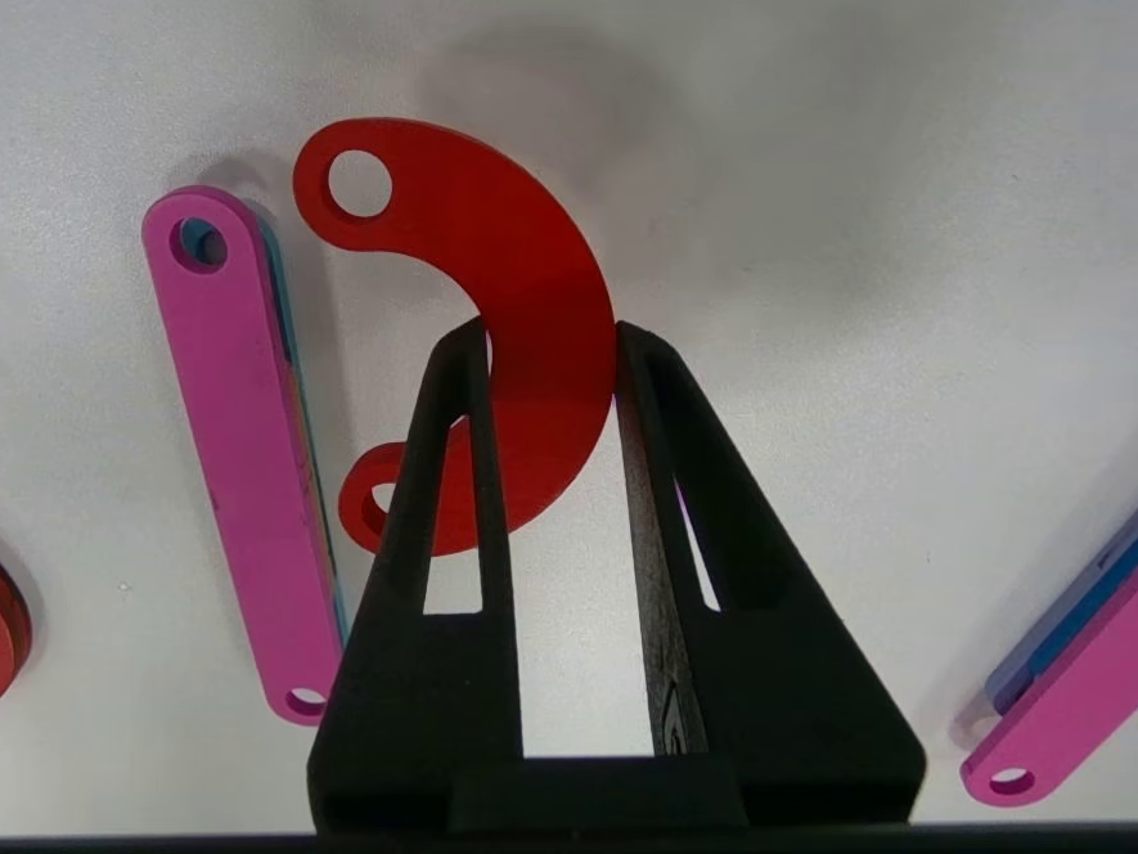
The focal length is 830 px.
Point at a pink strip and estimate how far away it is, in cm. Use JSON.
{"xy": [220, 315], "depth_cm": 14.5}
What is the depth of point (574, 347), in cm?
12.5
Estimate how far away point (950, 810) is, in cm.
20.8
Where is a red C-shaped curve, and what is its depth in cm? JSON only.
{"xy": [471, 219], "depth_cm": 11.7}
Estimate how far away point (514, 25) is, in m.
0.127
